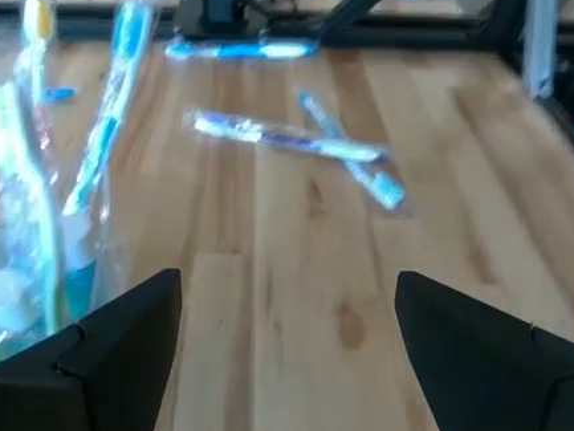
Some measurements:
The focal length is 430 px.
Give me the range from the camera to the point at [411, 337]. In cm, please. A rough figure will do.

Roughly 10 centimeters from the viewpoint.

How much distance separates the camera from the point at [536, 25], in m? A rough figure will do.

0.51 meters, roughly.

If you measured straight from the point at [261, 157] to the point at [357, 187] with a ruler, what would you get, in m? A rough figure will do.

About 0.09 meters, straight-line.

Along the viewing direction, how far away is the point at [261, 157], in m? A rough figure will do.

The depth is 0.40 meters.

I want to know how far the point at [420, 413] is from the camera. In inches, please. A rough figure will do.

10 inches, roughly.

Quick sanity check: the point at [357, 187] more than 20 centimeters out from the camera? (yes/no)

Yes.

